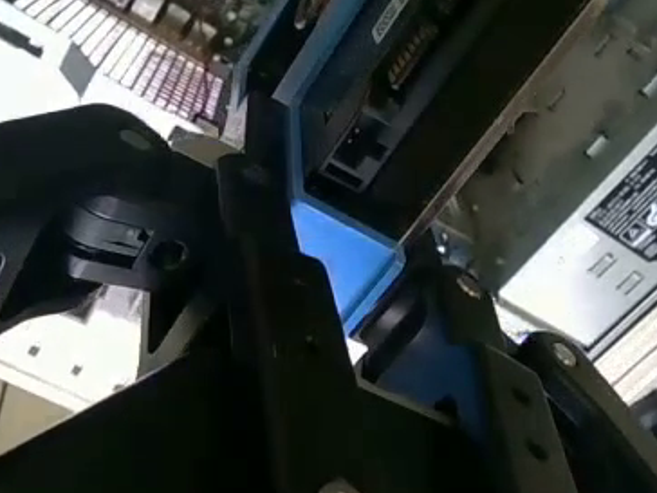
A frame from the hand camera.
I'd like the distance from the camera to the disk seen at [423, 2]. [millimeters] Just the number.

120

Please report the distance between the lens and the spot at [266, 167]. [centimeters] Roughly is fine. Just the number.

13

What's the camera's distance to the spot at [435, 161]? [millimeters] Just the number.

128

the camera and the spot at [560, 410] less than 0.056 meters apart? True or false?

false

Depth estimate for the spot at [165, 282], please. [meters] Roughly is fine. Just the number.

0.11

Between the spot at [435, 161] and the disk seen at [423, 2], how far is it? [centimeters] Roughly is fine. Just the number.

3

